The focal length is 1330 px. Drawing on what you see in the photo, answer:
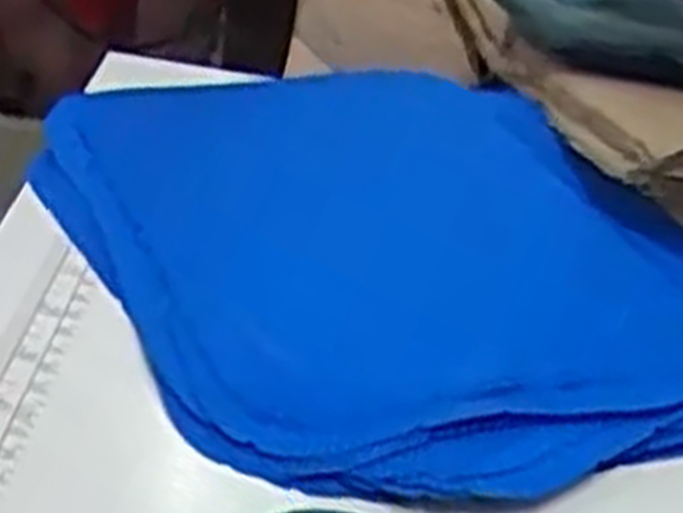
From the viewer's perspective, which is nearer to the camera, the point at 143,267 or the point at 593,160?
the point at 143,267

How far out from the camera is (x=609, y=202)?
535mm

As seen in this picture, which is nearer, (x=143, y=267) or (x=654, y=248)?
(x=143, y=267)

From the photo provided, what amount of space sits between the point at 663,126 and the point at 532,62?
79mm

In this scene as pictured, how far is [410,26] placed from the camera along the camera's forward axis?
81.7 centimetres

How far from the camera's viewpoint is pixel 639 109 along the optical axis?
24.52 inches

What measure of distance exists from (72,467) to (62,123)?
205 mm

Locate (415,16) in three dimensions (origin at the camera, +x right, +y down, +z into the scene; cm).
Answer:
(4.6, -14.9, 82.0)

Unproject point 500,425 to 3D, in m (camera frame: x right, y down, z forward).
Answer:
(0.048, 0.051, 0.417)

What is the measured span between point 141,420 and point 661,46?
0.990 ft

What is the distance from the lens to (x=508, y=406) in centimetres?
42.0

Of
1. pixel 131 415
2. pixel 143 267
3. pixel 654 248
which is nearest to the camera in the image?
pixel 143 267

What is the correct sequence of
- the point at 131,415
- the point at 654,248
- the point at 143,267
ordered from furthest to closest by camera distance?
1. the point at 131,415
2. the point at 654,248
3. the point at 143,267

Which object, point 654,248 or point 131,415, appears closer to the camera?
point 654,248

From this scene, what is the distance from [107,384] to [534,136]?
0.237 metres

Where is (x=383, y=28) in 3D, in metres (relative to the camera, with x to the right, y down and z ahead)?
(0.026, -0.143, 0.827)

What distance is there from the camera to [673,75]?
642 mm

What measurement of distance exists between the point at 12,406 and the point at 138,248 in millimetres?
81

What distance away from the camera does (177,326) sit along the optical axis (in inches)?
16.88

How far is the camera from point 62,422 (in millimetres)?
660

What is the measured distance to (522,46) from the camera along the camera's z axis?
0.688 m

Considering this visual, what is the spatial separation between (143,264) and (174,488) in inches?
8.11

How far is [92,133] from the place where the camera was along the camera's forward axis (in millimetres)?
529
